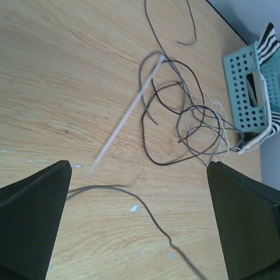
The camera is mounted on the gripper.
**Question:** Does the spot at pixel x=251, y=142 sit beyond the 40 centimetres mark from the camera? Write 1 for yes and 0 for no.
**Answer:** 1

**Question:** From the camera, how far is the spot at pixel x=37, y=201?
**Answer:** About 10.1 centimetres.

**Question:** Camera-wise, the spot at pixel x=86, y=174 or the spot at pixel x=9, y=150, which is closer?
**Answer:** The spot at pixel x=9, y=150.

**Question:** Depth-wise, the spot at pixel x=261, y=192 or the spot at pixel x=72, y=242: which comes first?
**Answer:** The spot at pixel x=261, y=192.

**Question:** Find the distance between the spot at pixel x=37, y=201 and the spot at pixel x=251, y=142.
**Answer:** About 53.9 centimetres.

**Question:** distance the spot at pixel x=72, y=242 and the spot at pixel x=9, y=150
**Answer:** About 11.9 centimetres.

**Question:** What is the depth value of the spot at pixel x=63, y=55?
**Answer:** About 26.3 centimetres.

